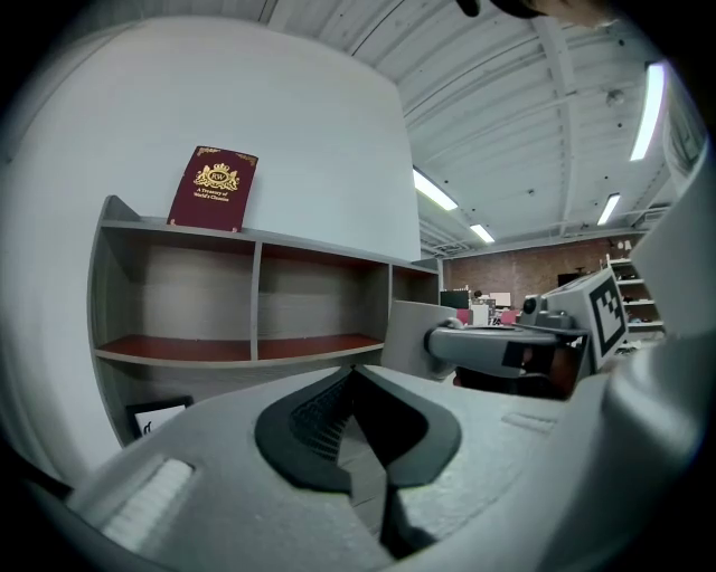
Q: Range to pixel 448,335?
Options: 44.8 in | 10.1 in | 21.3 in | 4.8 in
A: 4.8 in
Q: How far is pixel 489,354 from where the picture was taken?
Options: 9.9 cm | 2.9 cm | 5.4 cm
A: 9.9 cm
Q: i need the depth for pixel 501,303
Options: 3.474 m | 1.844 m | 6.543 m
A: 3.474 m
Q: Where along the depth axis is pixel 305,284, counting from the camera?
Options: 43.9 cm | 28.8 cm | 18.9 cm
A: 43.9 cm
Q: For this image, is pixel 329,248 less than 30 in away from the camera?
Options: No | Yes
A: Yes
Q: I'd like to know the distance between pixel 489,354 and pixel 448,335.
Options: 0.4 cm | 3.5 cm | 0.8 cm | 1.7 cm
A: 3.5 cm
